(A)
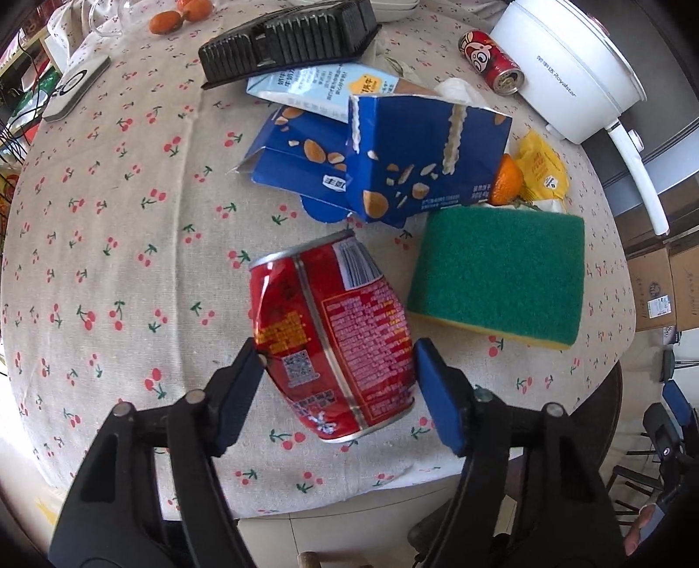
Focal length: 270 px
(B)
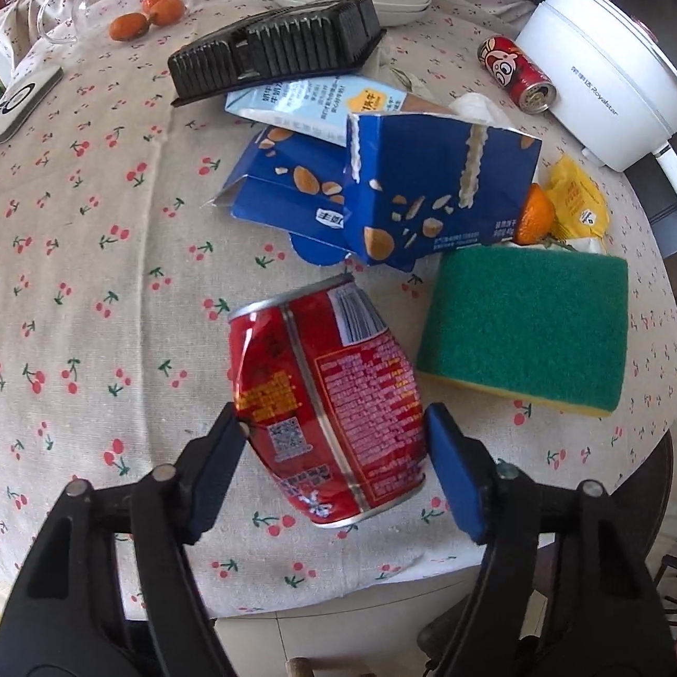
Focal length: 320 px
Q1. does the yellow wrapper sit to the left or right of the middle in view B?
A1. Right.

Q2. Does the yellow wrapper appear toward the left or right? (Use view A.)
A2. Right.

